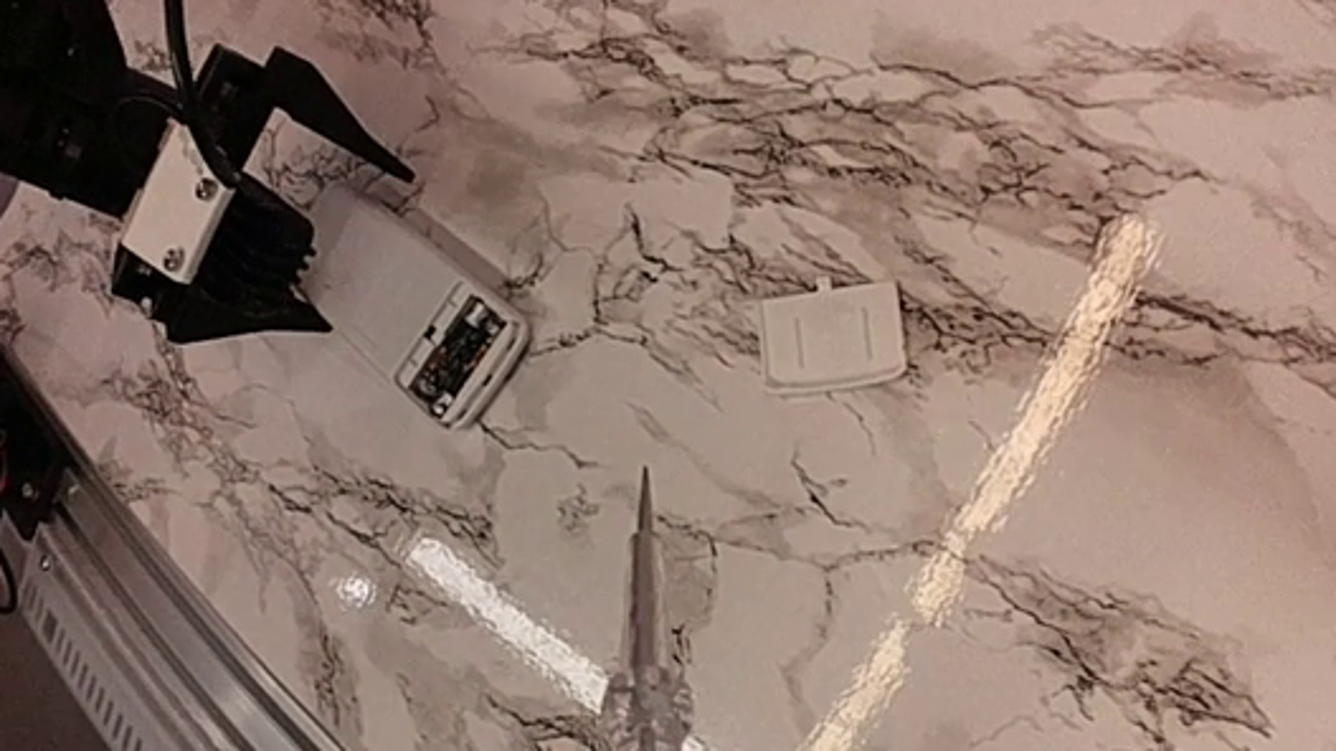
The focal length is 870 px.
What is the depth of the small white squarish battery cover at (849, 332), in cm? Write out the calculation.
Real span ≈ 4.8 cm
Edges: (760, 342), (901, 327)
Span in the image = sqrt((901 - 760)^2 + (342 - 327)^2) = 142 px
Distance = focal length * real span / span in the image = 870 * 4.8 / 142 = 29.4 cm
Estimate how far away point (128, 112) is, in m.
0.262
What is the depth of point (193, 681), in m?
0.395
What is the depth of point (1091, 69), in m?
0.254
